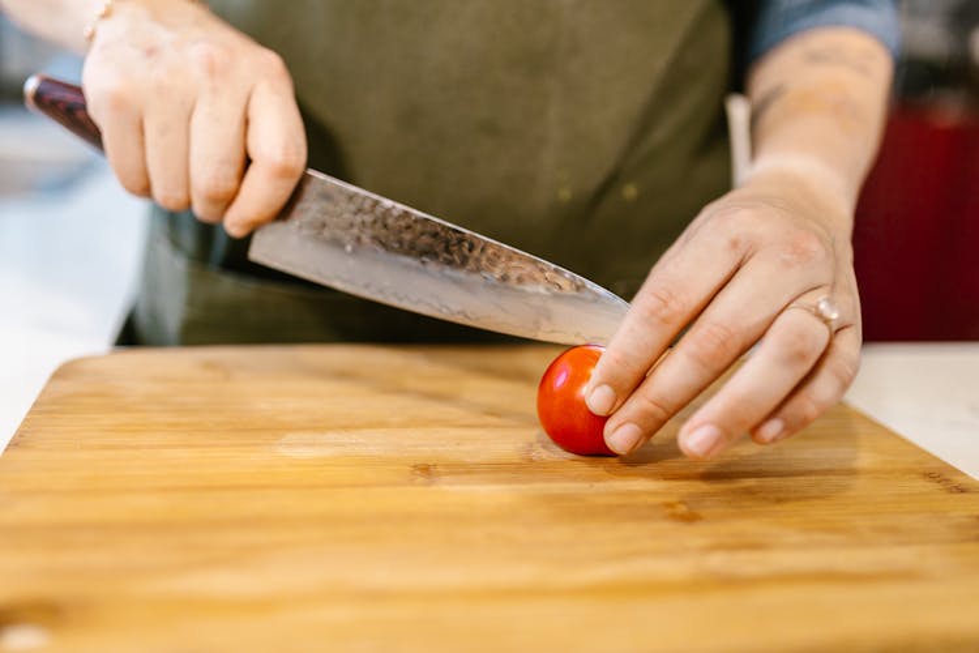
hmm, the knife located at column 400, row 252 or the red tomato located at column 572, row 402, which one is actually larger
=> the knife
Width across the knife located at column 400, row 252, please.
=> 4.9 cm
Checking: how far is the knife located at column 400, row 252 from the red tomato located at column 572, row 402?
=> 13.0 cm
